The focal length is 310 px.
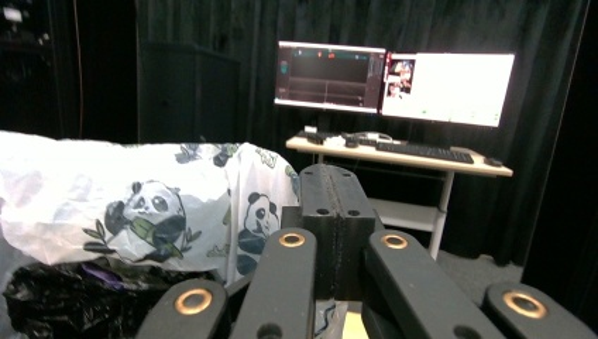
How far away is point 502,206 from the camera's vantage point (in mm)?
1892

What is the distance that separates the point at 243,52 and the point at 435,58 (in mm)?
1201

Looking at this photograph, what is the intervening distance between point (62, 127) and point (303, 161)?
1303mm

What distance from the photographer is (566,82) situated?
1.666 metres

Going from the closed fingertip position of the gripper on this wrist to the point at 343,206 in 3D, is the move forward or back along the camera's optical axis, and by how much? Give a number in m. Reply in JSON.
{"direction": "back", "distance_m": 0.029}

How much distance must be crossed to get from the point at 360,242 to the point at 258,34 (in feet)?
7.100

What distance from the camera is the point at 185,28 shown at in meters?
2.111

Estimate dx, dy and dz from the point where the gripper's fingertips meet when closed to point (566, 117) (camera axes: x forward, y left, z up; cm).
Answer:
(83.5, -82.6, 16.6)

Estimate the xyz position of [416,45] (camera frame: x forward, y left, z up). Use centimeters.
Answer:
(181.1, -70.3, 73.2)

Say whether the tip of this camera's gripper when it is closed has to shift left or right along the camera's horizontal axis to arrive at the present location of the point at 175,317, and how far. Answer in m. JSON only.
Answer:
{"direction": "left", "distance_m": 0.030}

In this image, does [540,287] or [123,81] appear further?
[123,81]

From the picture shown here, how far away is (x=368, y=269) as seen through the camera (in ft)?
0.239

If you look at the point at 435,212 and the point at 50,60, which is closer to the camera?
the point at 50,60

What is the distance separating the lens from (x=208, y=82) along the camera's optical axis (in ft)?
5.181

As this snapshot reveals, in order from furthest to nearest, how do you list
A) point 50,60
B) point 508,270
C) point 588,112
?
1. point 508,270
2. point 50,60
3. point 588,112

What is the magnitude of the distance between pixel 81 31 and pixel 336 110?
125.7 centimetres

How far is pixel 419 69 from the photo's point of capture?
1602 millimetres

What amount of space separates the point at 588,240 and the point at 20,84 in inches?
84.41

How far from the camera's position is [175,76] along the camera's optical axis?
4.851ft

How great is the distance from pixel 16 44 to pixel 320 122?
1404 millimetres

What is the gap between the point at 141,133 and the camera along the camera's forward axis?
4.571 feet

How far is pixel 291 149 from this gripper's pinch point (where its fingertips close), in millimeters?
1981

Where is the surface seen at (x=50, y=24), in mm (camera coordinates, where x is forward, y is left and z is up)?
(1175, 958, 557)

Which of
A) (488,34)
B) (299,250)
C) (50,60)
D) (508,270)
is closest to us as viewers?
(299,250)

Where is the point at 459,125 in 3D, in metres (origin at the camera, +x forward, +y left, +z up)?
(1.595, -0.839, 0.231)

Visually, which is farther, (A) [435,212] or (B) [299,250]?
(A) [435,212]

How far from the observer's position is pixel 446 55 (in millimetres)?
1532
